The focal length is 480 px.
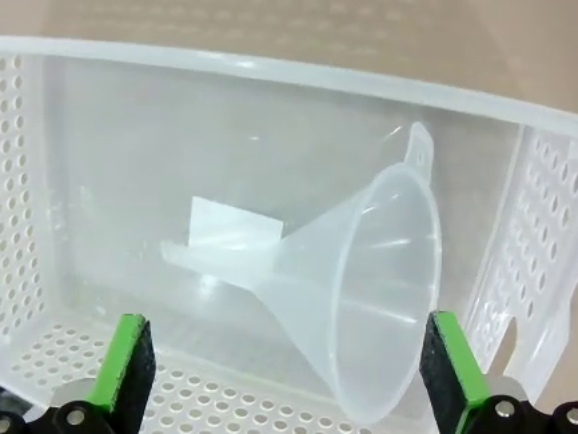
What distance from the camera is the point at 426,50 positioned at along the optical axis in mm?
192

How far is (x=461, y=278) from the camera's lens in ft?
0.74

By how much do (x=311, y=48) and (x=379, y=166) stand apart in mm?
62

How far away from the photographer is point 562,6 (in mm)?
167

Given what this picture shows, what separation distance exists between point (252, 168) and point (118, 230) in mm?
99

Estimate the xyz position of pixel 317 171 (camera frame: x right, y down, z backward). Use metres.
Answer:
(0.013, -0.021, -0.227)

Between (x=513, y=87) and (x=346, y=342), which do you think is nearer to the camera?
(x=513, y=87)

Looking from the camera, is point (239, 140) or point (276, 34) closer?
point (276, 34)

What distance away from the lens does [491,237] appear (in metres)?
0.21

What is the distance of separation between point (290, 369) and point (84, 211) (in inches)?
6.24

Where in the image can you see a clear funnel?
(373, 291)

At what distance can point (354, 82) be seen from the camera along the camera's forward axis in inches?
5.31

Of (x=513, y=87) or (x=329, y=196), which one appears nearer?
(x=513, y=87)

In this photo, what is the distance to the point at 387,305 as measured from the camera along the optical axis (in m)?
0.24

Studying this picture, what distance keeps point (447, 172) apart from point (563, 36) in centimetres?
8.2

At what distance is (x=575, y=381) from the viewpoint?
22.7 cm

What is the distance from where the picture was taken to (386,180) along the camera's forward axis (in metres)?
0.22

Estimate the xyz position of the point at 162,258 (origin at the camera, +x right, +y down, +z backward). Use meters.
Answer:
(-0.074, 0.024, -0.274)
